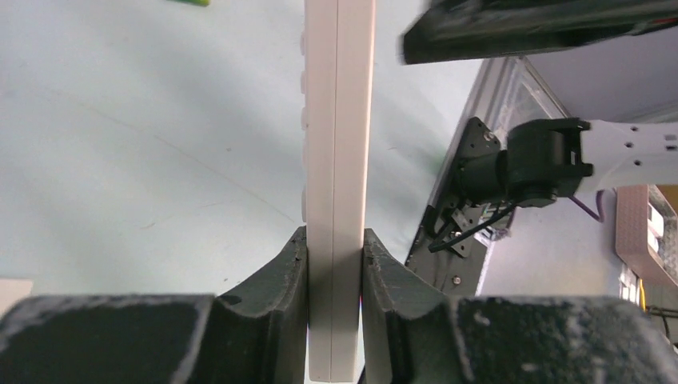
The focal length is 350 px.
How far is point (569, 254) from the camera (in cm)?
58.9
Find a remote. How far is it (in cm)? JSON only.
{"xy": [340, 144], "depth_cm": 10.2}
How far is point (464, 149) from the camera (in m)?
0.473
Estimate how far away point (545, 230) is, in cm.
56.1
